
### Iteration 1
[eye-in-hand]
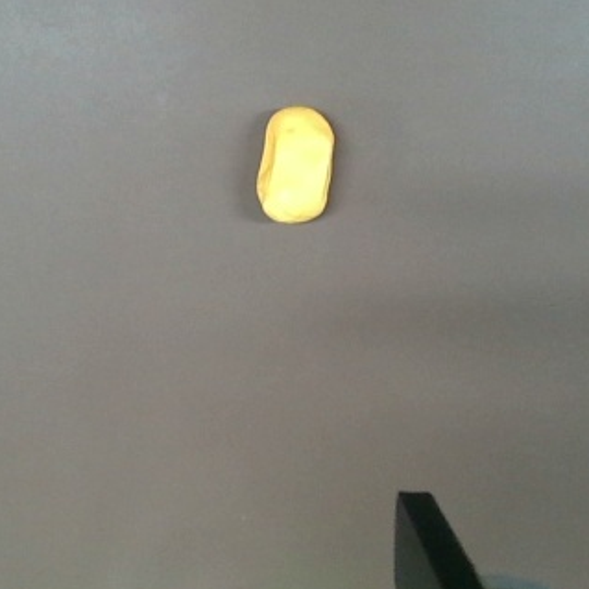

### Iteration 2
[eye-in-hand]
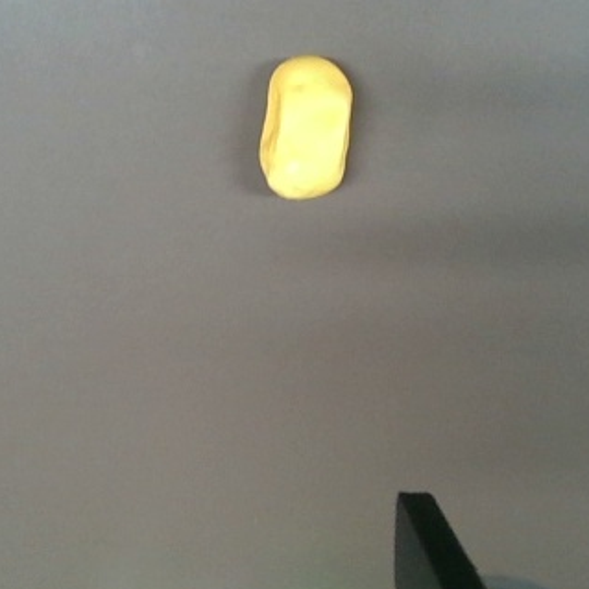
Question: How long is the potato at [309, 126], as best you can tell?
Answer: about 9.4 cm

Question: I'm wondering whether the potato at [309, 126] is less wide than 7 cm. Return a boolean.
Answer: true

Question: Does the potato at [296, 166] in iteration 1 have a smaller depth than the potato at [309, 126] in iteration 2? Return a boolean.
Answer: false

